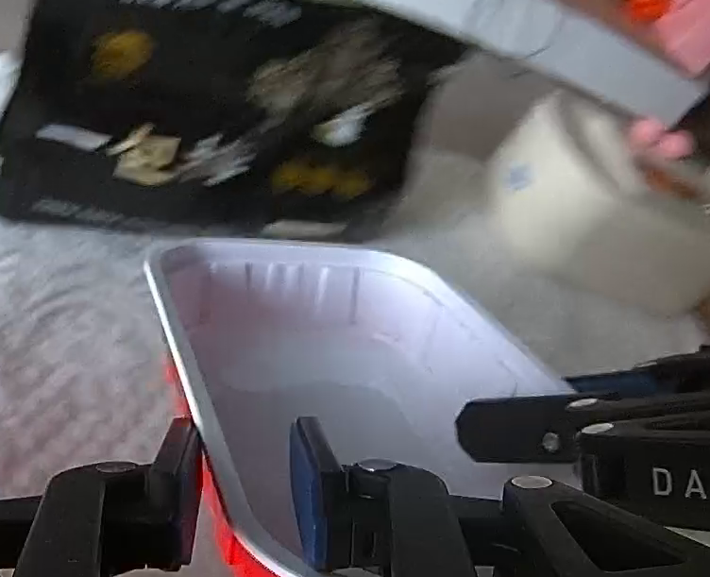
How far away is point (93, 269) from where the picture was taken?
357 millimetres

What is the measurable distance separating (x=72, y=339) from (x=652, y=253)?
1.444ft

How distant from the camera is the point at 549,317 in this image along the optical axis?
0.536m

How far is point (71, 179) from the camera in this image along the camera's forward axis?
1.089 ft

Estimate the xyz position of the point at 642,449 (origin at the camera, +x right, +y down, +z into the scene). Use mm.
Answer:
(56, 31, 126)

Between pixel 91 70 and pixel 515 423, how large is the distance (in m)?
0.243

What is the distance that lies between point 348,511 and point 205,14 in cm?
25.1

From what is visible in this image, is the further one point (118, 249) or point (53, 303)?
point (118, 249)

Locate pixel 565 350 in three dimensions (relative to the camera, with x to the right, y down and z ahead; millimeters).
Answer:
(161, 48, 523)

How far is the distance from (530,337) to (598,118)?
20.2 centimetres

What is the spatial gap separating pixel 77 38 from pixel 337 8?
0.407 ft

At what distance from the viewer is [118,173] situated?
33.8 centimetres

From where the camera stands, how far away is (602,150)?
0.554 meters

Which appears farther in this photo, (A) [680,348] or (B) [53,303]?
(A) [680,348]

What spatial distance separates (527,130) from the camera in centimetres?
53.7

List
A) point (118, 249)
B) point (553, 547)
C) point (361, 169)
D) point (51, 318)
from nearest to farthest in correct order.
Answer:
point (553, 547) → point (51, 318) → point (118, 249) → point (361, 169)

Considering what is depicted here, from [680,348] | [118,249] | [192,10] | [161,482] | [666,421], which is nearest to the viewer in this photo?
[161,482]

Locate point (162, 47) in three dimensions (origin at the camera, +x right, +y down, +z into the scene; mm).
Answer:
(-86, -110, 301)

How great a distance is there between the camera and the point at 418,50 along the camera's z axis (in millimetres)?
373

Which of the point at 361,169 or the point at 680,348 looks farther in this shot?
the point at 680,348

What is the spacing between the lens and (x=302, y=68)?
339 mm

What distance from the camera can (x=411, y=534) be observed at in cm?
8.4

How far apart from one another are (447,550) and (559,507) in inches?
0.81
